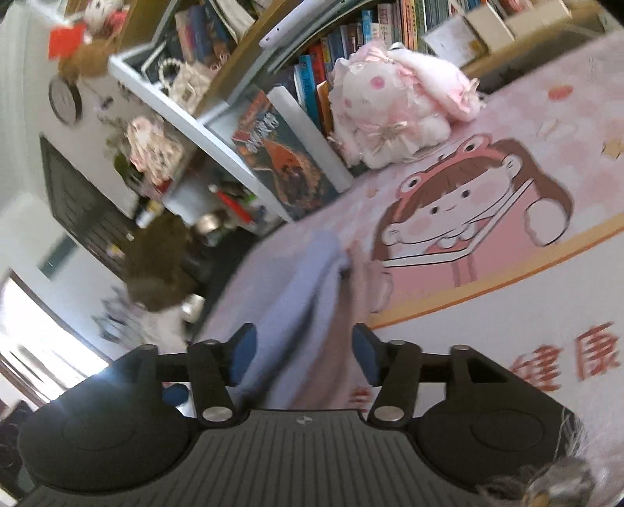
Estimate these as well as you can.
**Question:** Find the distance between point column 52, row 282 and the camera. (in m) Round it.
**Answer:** 1.9 metres

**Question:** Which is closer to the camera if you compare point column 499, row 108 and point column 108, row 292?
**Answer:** point column 499, row 108

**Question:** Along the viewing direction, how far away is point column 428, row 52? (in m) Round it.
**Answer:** 0.4 metres

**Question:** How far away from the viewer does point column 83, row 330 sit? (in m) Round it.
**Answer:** 2.0 metres

